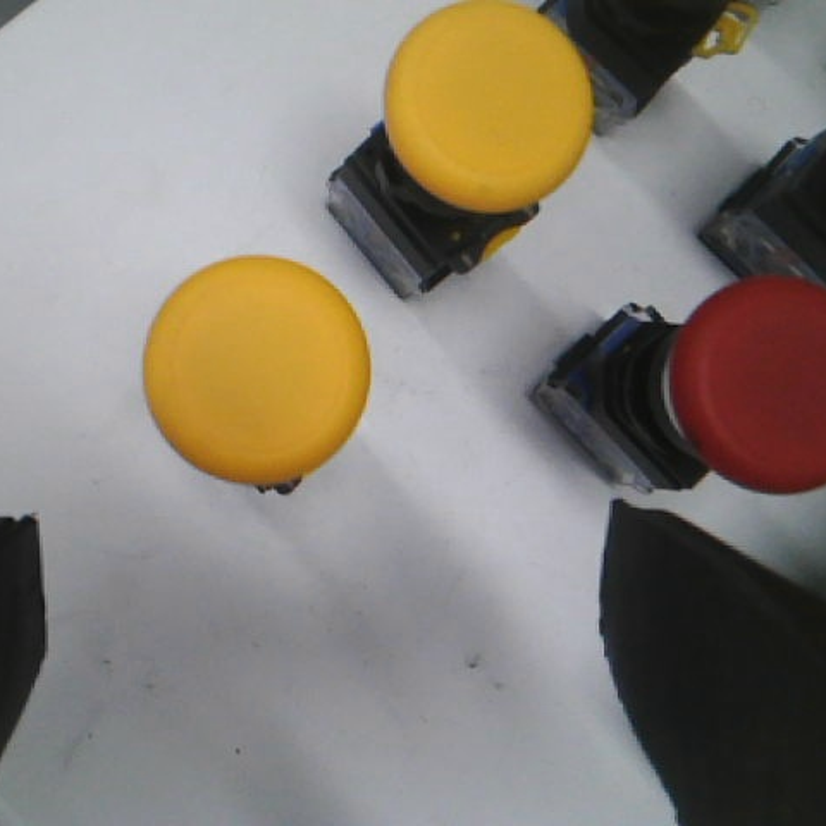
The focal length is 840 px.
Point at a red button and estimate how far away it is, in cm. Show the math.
Location: (773, 353)
Endpoints: (770, 276), (770, 491)
Apparent size = 491 - 276 = 215 px
Physical size ≈ 3.8 cm
Distance = focal length * physical size / apparent size = 840 * 3.8 / 215 = 14.8 cm
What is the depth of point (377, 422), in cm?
21.7
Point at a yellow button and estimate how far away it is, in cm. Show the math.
Location: (257, 351)
Endpoints: (257, 257), (257, 484)
Apparent size = 484 - 257 = 227 px
Physical size ≈ 3.8 cm
Distance = focal length * physical size / apparent size = 840 * 3.8 / 227 = 14.1 cm
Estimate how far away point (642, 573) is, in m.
0.102
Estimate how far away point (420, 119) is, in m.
0.148
